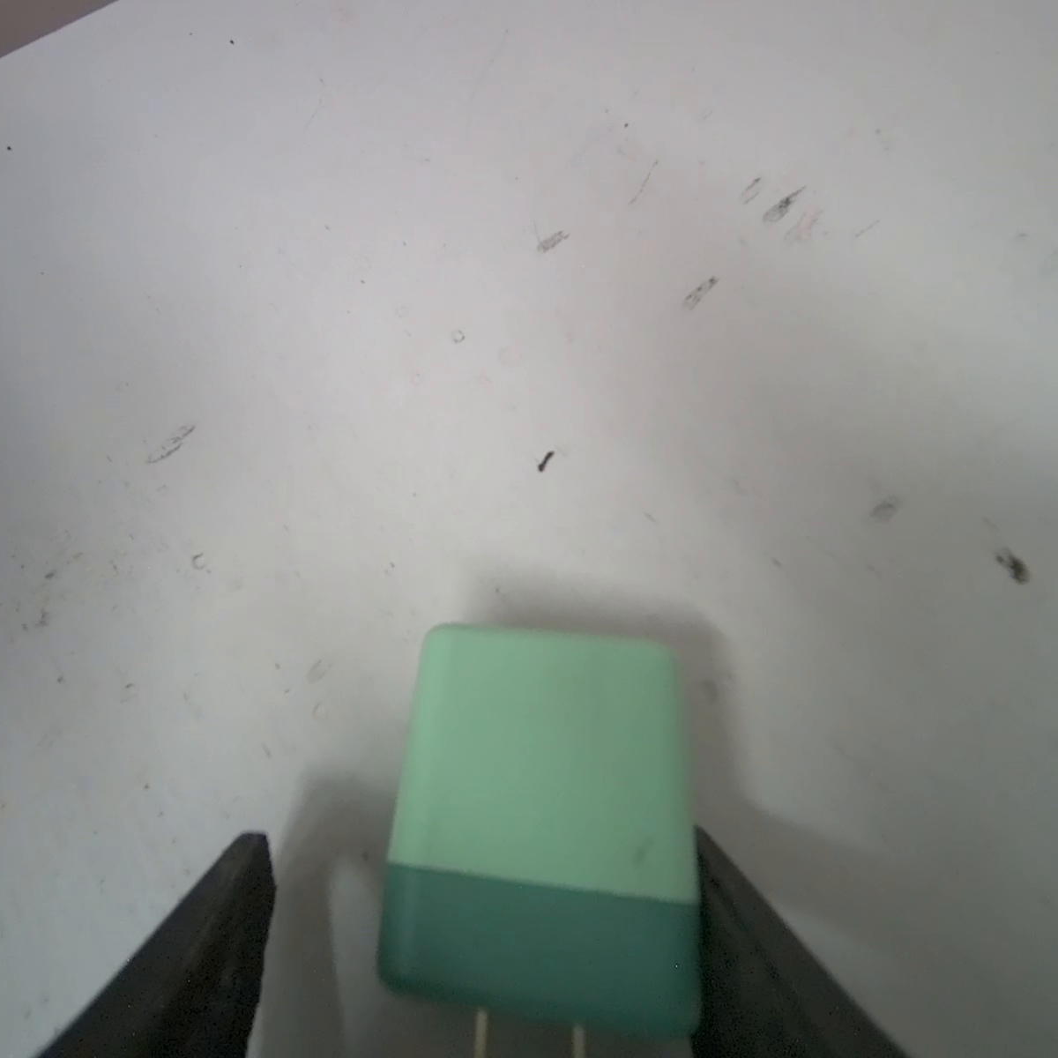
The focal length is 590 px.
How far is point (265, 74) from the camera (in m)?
0.197
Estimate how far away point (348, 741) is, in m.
0.110
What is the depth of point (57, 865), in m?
0.106
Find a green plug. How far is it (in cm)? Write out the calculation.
Location: (541, 825)
Edges: (394, 816), (696, 843)
Apparent size = sqrt((696 - 394)**2 + (843 - 816)**2) = 303 px
Physical size ~ 4.1 cm
Depth = focal length * physical size / apparent size = 590 * 4.1 / 303 = 8.0 cm
